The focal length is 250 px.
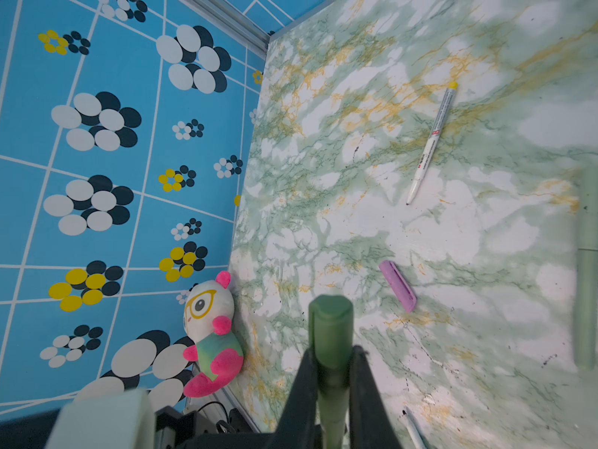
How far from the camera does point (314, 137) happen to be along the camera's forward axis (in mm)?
419

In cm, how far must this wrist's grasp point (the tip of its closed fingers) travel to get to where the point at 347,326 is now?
2.2

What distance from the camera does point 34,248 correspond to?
0.475 meters

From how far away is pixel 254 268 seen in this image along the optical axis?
51.6 cm

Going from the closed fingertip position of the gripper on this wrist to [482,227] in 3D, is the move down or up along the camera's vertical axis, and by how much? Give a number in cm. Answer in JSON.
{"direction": "up", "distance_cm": 4.5}

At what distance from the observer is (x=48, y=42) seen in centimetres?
44.3

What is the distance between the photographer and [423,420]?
24.2 centimetres

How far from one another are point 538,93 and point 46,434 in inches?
13.41

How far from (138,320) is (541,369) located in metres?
0.672

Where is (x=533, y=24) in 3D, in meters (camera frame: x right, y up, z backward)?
(0.215, 0.174, -0.200)

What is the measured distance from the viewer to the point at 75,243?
1.653 ft

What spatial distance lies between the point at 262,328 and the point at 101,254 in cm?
33.8

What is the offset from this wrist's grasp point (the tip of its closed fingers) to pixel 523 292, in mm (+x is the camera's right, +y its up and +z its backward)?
(178, -6, -95)

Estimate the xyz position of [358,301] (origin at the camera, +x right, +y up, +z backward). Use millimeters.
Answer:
(78, -93, -316)

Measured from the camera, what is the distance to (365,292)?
309 mm

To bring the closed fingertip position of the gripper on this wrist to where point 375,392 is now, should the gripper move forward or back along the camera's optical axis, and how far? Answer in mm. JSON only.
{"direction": "back", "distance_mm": 26}

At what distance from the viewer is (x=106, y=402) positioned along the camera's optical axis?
3.29 inches

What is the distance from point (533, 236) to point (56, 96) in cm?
68.1

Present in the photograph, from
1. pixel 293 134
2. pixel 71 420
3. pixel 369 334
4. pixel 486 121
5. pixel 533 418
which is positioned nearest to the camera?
pixel 71 420

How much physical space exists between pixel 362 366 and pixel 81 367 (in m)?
0.666

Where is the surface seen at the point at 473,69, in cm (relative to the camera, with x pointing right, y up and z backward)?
(18.3, 15.2, -23.7)

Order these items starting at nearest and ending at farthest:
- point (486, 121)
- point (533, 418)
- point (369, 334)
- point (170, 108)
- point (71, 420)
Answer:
point (71, 420)
point (533, 418)
point (486, 121)
point (369, 334)
point (170, 108)

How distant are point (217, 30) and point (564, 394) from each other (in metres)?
0.777

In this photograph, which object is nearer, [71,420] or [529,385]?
[71,420]

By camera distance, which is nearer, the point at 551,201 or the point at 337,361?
the point at 337,361

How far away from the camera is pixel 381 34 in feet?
1.098

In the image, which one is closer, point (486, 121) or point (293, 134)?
point (486, 121)
